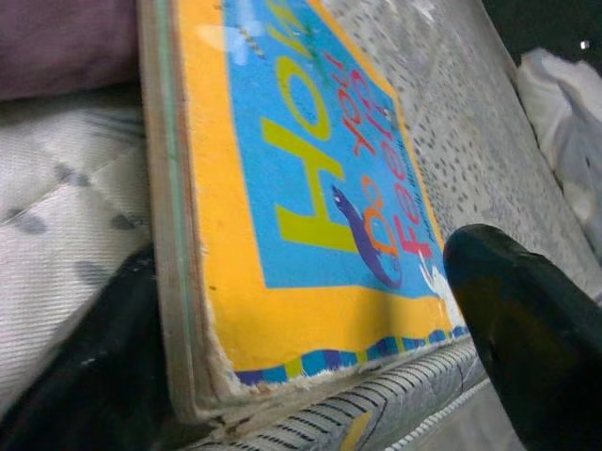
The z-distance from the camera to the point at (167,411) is 0.071 m.
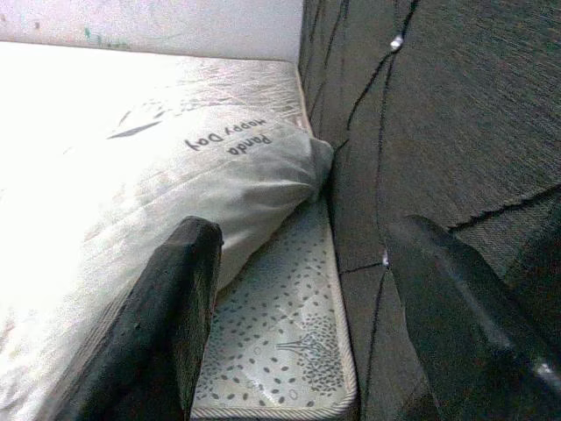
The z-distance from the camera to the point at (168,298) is 0.065 m.
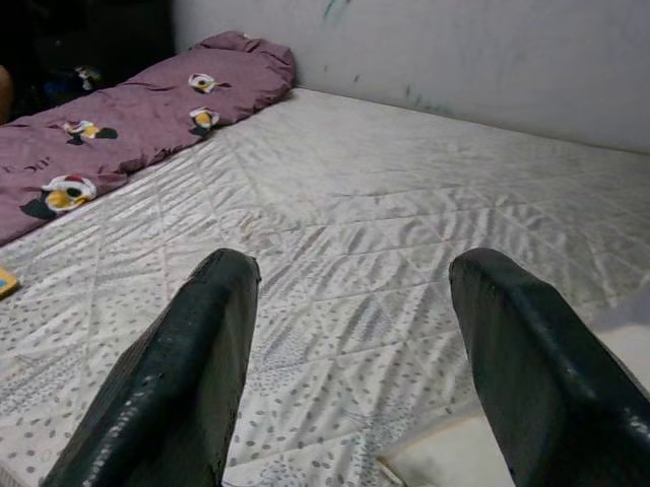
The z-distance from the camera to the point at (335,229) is 0.767 m.
